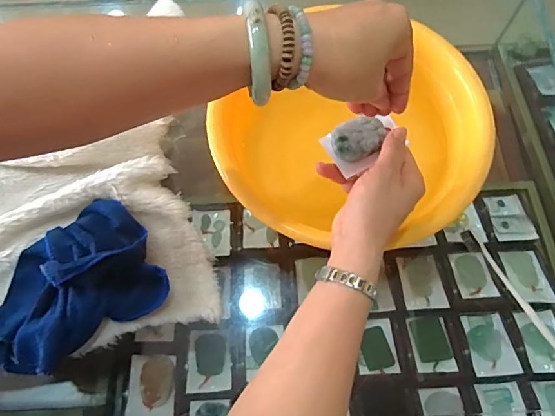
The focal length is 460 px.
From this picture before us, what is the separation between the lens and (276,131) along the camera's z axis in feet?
1.791

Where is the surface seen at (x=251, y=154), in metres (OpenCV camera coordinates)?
(-0.030, -0.060, 0.524)

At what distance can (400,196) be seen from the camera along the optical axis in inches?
15.36

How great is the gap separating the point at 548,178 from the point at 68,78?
65.9cm

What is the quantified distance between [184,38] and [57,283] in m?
0.315

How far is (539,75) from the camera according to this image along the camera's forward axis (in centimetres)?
74.9

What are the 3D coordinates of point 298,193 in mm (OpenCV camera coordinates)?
(25, -17, 536)

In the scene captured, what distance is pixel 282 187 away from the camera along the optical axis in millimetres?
532

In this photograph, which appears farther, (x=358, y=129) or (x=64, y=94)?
(x=358, y=129)

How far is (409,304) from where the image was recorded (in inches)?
22.97

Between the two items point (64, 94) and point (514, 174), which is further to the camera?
point (514, 174)

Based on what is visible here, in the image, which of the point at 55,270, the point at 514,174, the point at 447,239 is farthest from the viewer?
the point at 514,174

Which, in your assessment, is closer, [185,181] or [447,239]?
[447,239]

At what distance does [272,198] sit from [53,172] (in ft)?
0.855

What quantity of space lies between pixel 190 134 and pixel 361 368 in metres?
0.440

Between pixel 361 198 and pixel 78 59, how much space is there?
0.756 ft

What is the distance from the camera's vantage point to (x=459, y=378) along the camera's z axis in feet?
1.814

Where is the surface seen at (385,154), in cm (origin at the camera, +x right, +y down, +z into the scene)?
(9.4, -4.7, 40.4)

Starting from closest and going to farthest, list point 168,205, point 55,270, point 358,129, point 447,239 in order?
point 358,129, point 55,270, point 168,205, point 447,239

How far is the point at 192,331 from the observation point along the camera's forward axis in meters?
0.590

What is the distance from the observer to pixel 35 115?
0.275 metres

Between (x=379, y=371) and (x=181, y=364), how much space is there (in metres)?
0.240

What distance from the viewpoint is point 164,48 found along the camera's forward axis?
0.890ft
